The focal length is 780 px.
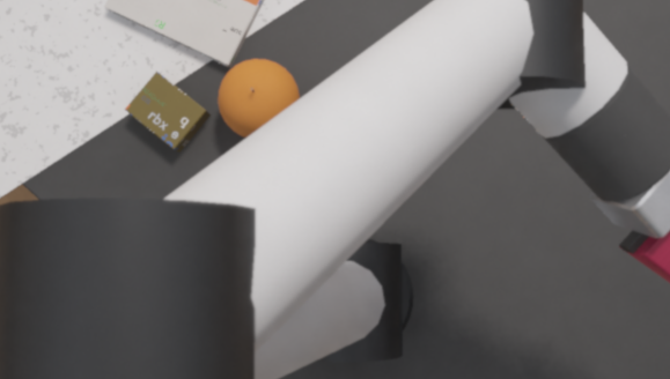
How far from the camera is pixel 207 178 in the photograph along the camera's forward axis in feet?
0.992

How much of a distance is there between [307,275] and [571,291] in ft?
1.743

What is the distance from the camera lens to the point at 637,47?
0.789m

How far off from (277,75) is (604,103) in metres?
0.364

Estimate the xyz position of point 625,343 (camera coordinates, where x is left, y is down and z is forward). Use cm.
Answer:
(-28.7, 15.3, 75.9)

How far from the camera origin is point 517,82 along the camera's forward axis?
42.5cm

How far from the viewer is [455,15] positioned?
39.7cm

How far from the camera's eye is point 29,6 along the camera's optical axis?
2.703 ft

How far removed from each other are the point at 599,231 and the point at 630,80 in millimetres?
346

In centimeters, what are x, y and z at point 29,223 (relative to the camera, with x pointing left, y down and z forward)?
(9.5, 1.1, 24.9)

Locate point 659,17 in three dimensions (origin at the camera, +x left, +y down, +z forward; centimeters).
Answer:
(-33.3, -17.7, 79.1)

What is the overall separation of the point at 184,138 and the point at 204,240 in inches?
21.29

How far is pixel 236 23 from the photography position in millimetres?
798

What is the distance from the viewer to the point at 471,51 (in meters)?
0.382

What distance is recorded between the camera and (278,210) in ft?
0.961

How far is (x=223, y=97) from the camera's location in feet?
2.437
